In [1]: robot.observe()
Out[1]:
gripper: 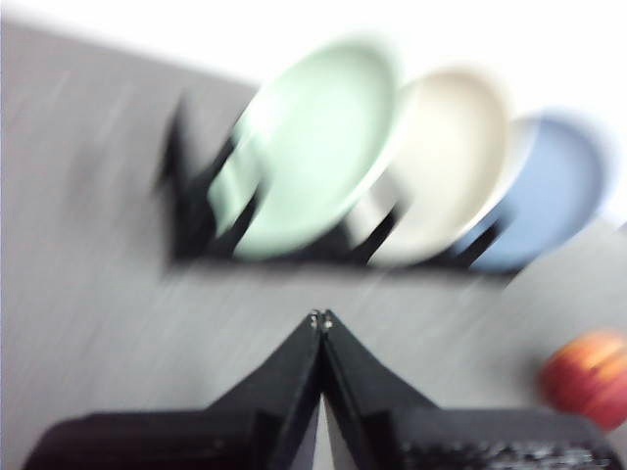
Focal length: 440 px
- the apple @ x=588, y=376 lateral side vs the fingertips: right
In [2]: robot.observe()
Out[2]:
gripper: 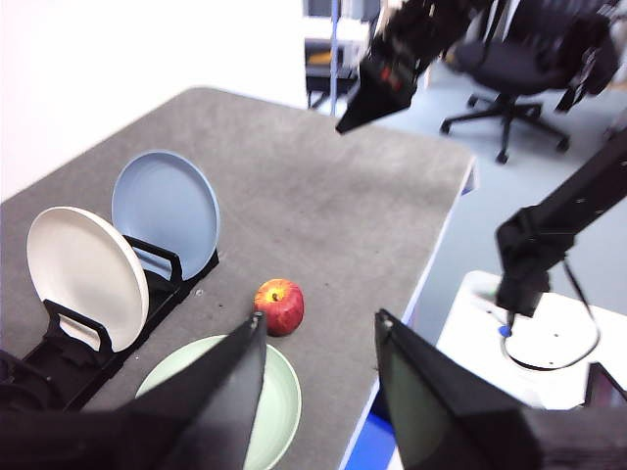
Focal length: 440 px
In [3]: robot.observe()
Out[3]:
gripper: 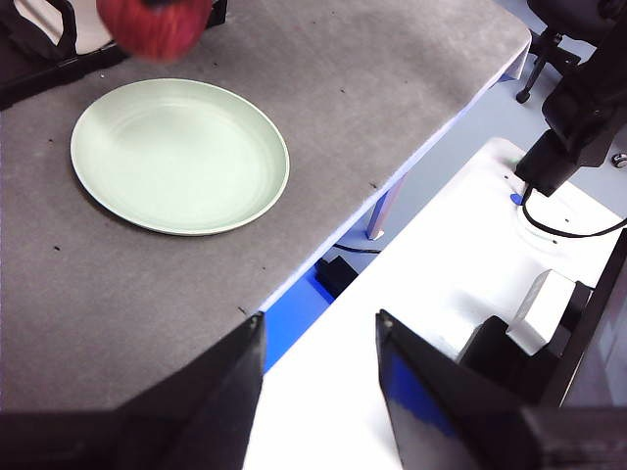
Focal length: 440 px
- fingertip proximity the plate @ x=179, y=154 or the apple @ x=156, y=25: the apple
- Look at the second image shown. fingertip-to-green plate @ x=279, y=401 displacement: 2.0 inches left, 12.1 inches down, 12.6 inches forward
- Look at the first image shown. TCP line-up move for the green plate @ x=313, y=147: 0.2 inches left, 0.4 inches up
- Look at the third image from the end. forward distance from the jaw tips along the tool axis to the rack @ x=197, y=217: 8.5 inches
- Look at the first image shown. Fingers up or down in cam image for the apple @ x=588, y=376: down
